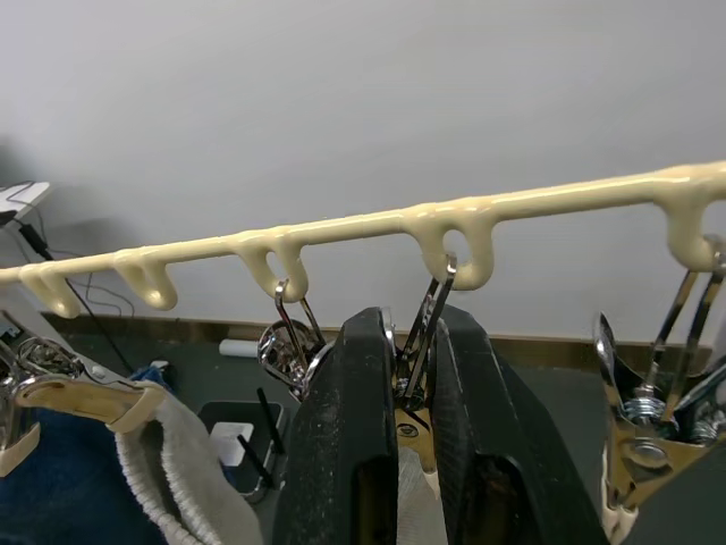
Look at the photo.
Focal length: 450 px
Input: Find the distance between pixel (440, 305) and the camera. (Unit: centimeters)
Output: 8.2
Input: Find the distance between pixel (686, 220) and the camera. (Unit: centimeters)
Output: 7.0
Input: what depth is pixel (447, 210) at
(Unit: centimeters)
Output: 7.6
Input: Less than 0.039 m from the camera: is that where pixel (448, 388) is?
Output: nope
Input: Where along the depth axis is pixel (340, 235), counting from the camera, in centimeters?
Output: 8.3
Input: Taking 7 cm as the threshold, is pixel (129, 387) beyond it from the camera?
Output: yep
